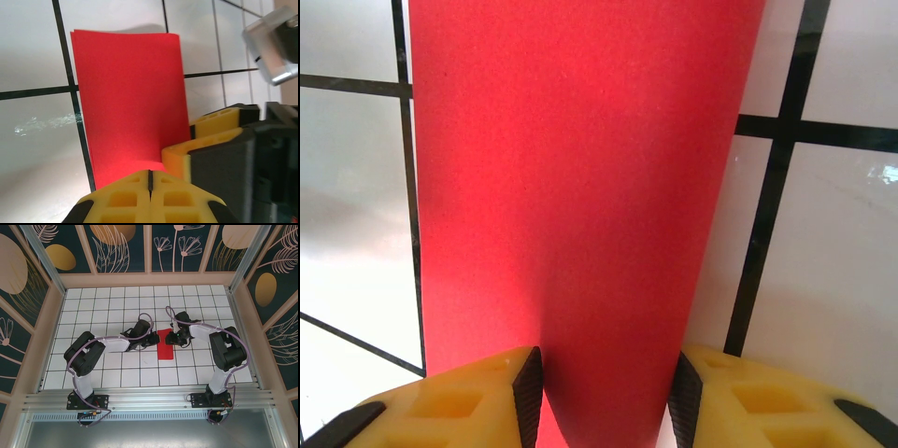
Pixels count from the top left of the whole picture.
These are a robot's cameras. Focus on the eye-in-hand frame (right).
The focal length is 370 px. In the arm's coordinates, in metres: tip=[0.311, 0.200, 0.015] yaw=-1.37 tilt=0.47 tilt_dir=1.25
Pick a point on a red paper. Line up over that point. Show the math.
Red paper: pixel (580, 187)
Where the gripper would land: (606, 363)
Gap right in the image ≈ -0.003 m
Gap up in the image ≈ 0.046 m
Image right, in the arm's axes = (cos(yaw), sin(yaw)) = (cos(-1.37), sin(-1.37)) = (0.199, -0.980)
Image up, in the arm's axes = (-sin(yaw), cos(yaw)) = (0.980, 0.199)
Move = gap right × image right + gap up × image up = -0.003 × (0.199, -0.980) + 0.046 × (0.980, 0.199) = (0.044, 0.012) m
Goal = tip + move = (0.311, 0.200) + (0.044, 0.012) = (0.355, 0.212) m
Distance to move = √(0.044² + 0.012²) = 0.046 m
Lined up already (within 0.02 m)? 0.046 ≥ 0.02, so no
